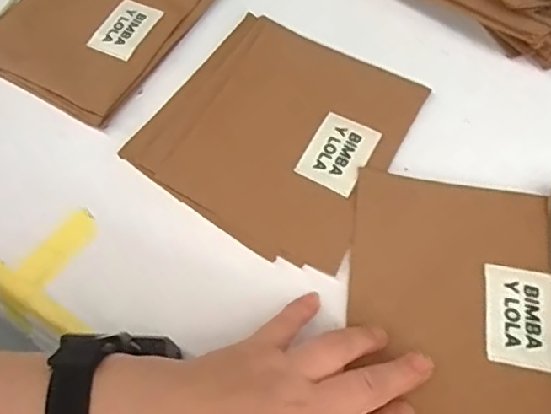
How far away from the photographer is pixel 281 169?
16.36 inches

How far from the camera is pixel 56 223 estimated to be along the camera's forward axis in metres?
0.396

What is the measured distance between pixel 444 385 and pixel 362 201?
0.120m

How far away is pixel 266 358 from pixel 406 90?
0.776 ft

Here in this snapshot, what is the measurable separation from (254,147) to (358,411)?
0.184m

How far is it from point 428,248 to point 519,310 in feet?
0.197

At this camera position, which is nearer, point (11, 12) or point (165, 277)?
point (165, 277)

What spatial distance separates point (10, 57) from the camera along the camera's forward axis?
43.0 cm

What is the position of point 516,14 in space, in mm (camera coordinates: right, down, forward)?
(168, -138, 431)

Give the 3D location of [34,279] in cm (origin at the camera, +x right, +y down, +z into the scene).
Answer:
(-16.4, 5.0, 37.9)

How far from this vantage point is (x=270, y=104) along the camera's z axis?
17.11 inches

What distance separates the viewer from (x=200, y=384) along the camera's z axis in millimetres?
291

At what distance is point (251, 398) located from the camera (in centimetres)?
29.4

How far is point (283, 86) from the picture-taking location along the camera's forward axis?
0.444 metres

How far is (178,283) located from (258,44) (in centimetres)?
20.5

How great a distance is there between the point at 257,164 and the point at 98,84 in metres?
0.140

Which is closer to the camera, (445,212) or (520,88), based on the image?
(445,212)

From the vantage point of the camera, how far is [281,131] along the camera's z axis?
16.82 inches

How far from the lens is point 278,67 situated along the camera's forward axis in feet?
1.477

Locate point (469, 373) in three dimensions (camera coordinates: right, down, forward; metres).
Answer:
(0.107, 0.093, 0.369)

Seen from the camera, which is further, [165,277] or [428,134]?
[428,134]
